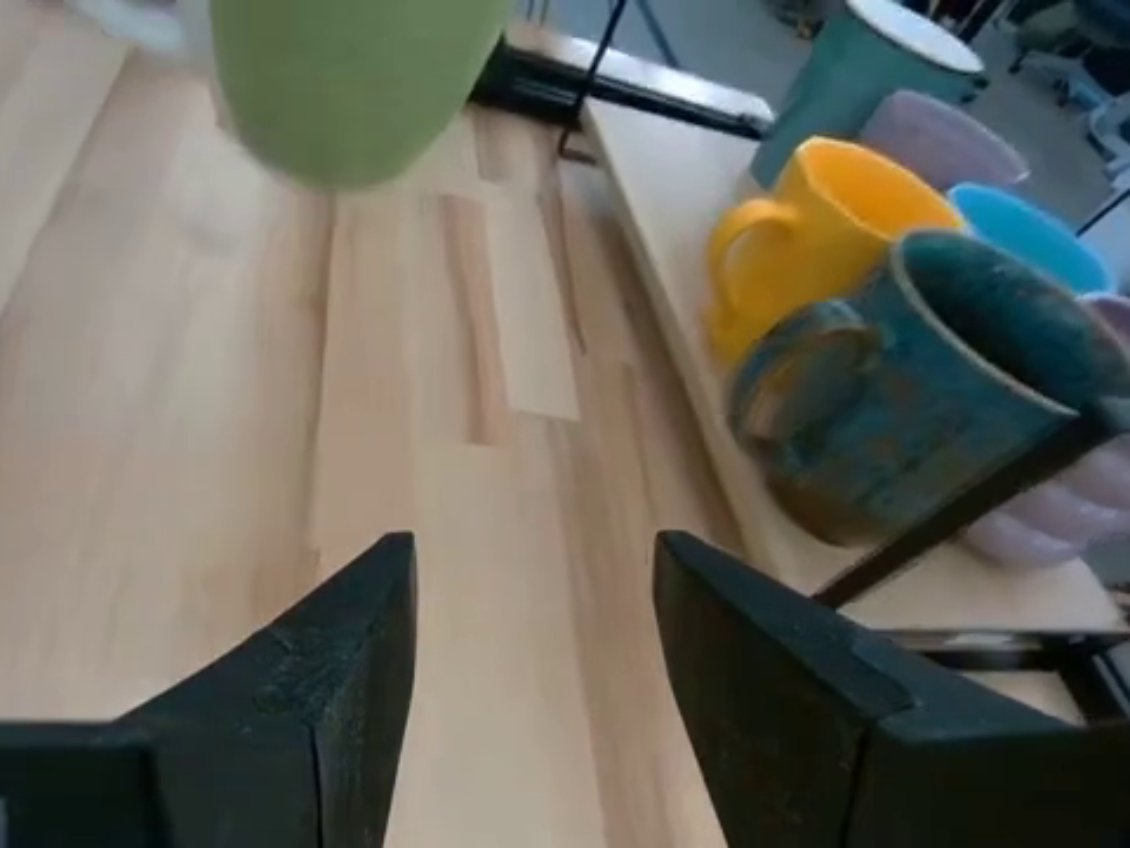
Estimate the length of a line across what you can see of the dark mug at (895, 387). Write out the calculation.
Actual span ≈ 13.9 cm
Endpoints: (758, 467), (1064, 290)
Span in pixels = sqrt((1064 - 758)^2 + (467 - 290)^2) = 354 px
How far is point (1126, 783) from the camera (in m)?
0.038
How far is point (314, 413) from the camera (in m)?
0.347
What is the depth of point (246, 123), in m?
0.182
